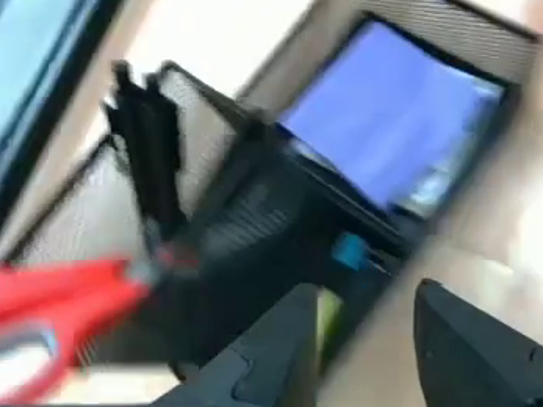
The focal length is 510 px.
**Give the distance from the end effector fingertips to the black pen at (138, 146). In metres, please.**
0.110

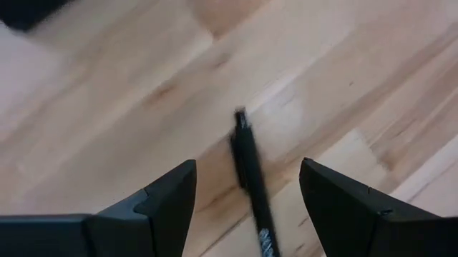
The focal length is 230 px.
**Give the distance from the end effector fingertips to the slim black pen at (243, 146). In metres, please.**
0.018

